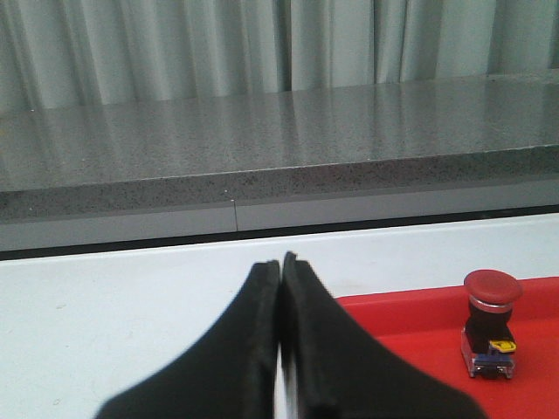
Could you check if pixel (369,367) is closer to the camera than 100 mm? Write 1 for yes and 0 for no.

1

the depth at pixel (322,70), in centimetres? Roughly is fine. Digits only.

107

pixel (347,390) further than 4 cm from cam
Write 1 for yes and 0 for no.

1

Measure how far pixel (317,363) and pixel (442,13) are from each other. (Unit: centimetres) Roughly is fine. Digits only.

113

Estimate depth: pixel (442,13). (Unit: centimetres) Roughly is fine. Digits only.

104

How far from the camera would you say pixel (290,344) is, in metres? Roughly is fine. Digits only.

0.09

